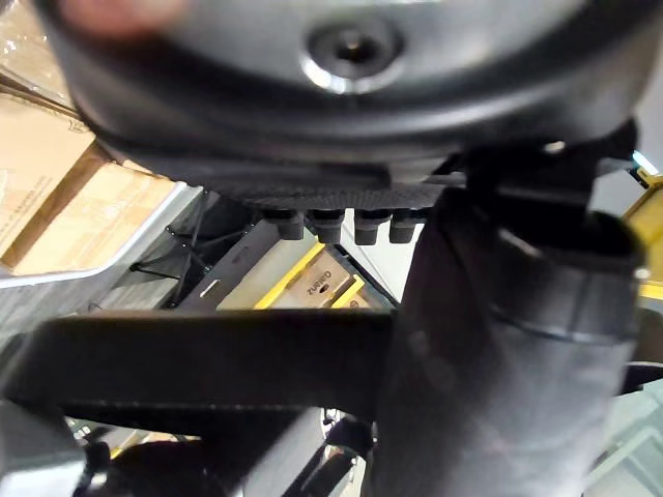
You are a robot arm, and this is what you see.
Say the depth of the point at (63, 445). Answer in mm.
Maybe 82mm.
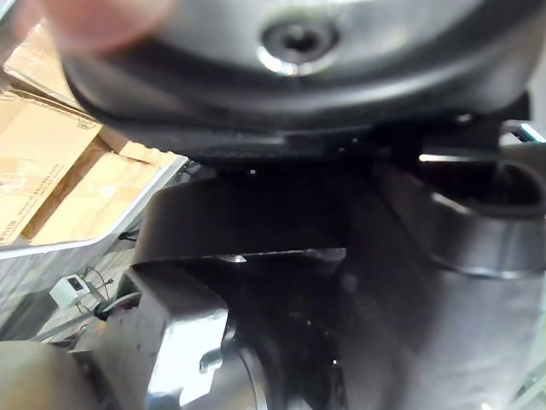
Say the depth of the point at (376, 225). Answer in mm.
Maybe 78mm.
